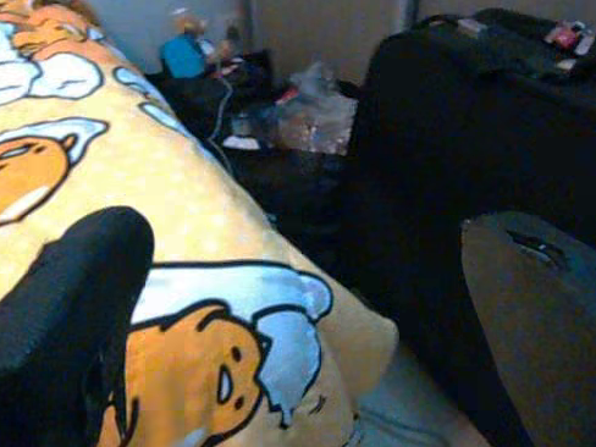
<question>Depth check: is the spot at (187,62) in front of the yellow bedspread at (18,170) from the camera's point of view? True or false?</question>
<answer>False</answer>
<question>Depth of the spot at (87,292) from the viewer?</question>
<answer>The camera is separated from the spot at (87,292) by 2.7 inches.</answer>
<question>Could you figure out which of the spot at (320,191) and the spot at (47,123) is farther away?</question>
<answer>Out of the spot at (320,191) and the spot at (47,123), the one further from the camera is the spot at (320,191).</answer>
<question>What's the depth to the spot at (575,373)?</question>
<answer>The spot at (575,373) appears at a camera distance of 2.8 inches.</answer>
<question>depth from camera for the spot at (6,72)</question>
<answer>Along the camera's viewing axis, the spot at (6,72) is 24.5 inches out.</answer>
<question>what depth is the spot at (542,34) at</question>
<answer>Measured from the camera, the spot at (542,34) is 28.0 inches away.</answer>
